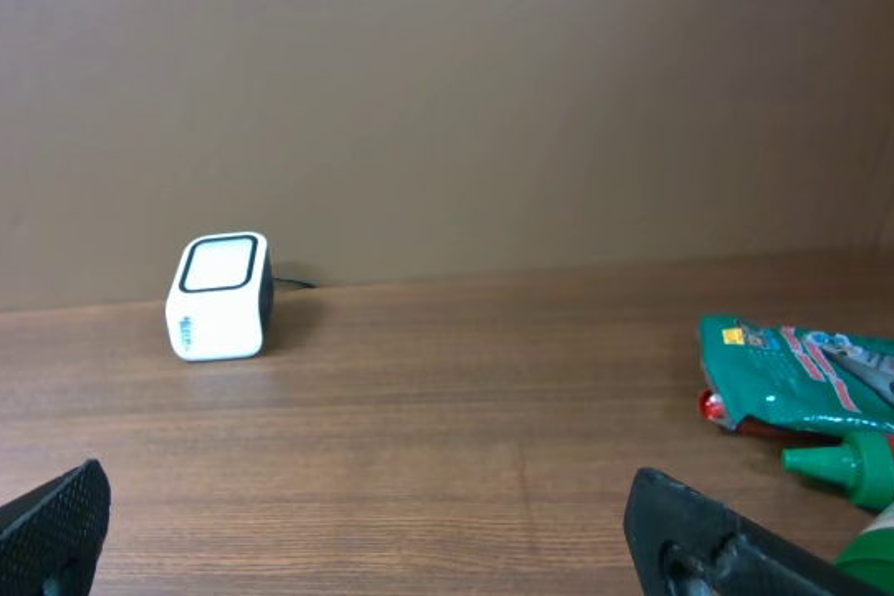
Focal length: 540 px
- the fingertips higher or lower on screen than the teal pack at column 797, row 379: lower
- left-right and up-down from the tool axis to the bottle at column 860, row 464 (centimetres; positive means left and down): [-26.8, 13.3]
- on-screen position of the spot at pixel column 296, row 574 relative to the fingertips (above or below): below
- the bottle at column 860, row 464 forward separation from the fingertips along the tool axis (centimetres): 15.7
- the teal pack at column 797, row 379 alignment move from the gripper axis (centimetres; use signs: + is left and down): [-27.2, 11.7]
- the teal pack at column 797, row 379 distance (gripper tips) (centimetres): 36.6
